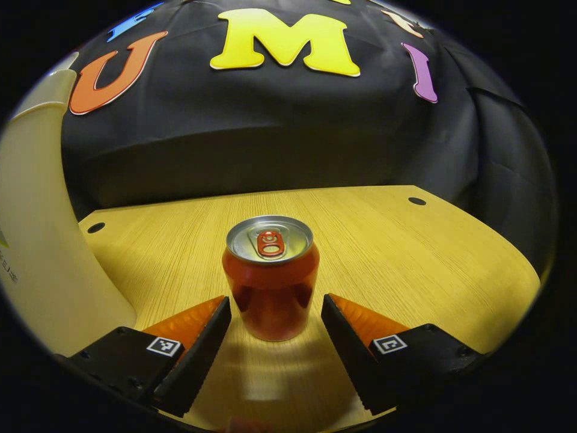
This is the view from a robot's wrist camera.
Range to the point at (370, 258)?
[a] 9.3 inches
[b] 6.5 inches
a
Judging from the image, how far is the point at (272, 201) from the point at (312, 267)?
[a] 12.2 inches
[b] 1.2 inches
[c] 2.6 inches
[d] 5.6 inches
a
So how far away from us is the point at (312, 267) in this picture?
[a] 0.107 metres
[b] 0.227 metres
a
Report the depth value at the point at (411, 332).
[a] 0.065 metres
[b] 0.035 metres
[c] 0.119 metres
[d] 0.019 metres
a
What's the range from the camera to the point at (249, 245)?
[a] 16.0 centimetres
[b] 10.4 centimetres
b
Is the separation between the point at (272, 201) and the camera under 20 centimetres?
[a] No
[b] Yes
a
